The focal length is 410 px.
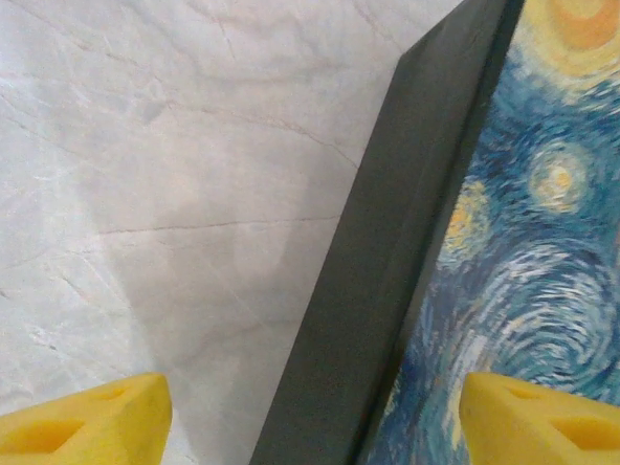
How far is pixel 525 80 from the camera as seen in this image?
109mm

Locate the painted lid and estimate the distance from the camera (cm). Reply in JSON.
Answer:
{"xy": [549, 248], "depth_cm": 11.2}

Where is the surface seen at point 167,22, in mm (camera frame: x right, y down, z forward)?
(-58, -85, 167)

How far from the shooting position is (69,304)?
0.158m

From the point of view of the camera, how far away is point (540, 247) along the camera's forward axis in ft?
0.364

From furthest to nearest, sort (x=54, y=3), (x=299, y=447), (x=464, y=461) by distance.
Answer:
(x=54, y=3), (x=299, y=447), (x=464, y=461)

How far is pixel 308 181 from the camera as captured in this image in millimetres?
182

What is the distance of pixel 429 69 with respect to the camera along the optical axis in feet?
0.478

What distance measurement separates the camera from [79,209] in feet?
0.521

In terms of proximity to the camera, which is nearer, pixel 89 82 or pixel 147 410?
pixel 147 410

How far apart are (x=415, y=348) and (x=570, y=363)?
0.050 m

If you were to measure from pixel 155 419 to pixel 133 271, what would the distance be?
0.091 m

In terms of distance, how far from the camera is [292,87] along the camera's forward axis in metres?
0.180

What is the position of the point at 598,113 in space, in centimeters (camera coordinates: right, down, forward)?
(8.2, -3.4, 11.6)

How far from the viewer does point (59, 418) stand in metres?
0.069

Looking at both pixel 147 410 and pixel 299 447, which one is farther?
pixel 299 447

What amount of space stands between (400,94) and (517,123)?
0.069 m

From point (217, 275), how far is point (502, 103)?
0.400 feet
